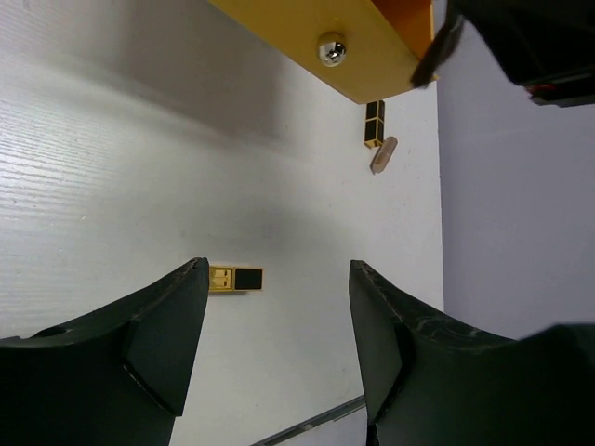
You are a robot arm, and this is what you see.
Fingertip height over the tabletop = 6.9 inches
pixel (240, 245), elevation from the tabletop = 0.0 inches
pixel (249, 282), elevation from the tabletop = 0.8 inches
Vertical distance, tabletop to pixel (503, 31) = 9.4 inches
